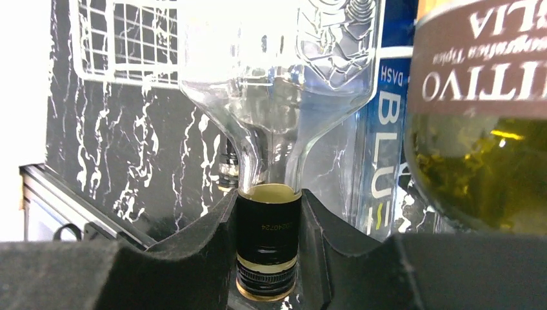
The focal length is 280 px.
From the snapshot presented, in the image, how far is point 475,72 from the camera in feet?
0.215

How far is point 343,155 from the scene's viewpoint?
0.570 ft

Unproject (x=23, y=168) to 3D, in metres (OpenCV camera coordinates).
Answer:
(-0.503, 0.021, 0.555)

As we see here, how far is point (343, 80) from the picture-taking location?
9.4cm

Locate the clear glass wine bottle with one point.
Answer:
[271, 77]

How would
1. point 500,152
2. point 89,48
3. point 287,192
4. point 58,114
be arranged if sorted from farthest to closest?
1. point 58,114
2. point 89,48
3. point 287,192
4. point 500,152

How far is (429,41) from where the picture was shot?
0.258 ft

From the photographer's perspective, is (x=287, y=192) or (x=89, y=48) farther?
(x=89, y=48)

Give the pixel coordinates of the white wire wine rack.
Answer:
[122,39]

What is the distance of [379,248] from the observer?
39 mm

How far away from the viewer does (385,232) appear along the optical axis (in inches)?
7.96

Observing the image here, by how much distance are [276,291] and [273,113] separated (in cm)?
7.3

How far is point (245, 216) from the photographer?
0.114 metres

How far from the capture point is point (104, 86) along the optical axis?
0.403 meters

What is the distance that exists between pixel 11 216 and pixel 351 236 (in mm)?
745

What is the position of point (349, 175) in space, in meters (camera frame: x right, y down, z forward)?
(0.047, 0.011, 0.174)

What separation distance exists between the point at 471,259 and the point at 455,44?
6.0 cm

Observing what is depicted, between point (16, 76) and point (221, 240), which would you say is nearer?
point (221, 240)

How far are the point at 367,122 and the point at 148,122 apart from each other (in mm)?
300
